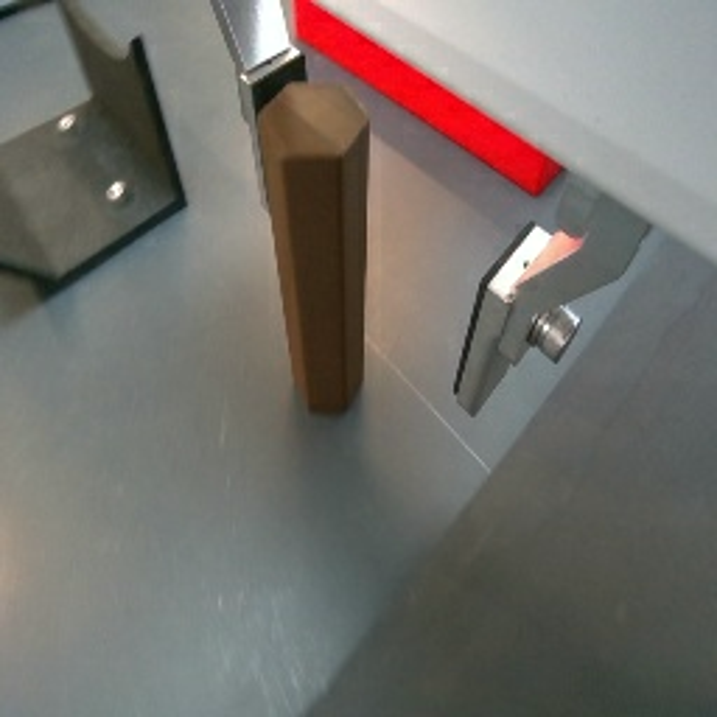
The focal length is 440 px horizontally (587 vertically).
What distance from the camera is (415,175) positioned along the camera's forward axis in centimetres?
27.7

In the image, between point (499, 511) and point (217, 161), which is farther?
point (217, 161)

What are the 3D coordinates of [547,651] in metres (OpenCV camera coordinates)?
(0.049, 0.054, 0.107)

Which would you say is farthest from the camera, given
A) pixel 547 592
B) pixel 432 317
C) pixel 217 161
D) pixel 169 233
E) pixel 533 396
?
pixel 217 161

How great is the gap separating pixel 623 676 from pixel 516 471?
0.244 feet

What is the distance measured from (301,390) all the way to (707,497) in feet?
0.468

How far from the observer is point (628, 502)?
12.5 centimetres

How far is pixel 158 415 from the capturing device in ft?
0.651

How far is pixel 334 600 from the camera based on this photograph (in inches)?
6.37

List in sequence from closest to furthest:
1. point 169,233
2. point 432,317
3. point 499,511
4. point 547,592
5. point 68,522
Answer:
point 547,592
point 499,511
point 68,522
point 432,317
point 169,233

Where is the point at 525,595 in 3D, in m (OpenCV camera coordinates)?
(0.049, 0.050, 0.123)

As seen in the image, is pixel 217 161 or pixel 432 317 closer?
pixel 432 317

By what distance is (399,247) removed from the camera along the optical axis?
247 millimetres

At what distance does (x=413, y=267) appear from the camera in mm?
240

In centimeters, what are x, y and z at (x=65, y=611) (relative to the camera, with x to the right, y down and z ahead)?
(-10.6, 7.1, 16.0)

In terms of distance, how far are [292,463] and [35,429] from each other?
4.66 inches

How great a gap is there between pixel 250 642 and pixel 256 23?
0.159 metres

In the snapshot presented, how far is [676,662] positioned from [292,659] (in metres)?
0.113

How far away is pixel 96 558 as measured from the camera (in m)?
0.169

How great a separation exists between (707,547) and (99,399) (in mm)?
226

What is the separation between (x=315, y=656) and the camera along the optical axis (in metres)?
0.153

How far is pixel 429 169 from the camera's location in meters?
0.279

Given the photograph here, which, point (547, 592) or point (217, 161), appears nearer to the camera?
point (547, 592)
